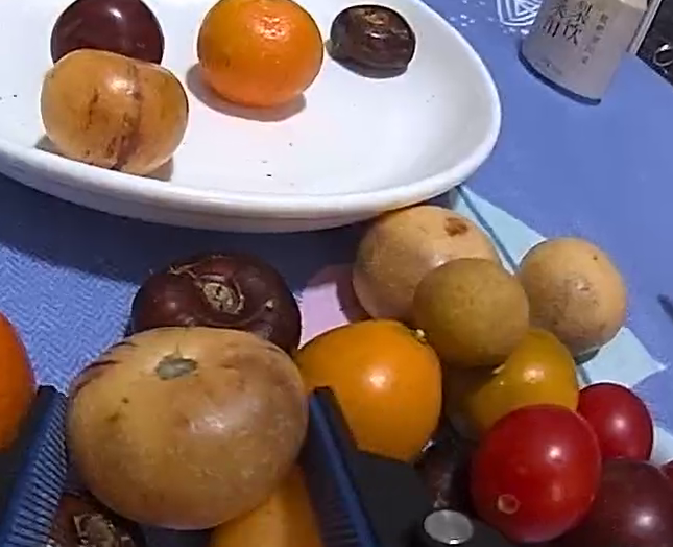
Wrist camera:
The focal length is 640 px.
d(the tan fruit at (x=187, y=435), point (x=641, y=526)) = 108 mm.
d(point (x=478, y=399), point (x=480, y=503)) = 35 mm.
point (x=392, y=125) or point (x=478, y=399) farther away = Point (x=392, y=125).
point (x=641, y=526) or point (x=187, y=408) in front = Point (x=187, y=408).
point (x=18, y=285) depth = 161 mm.
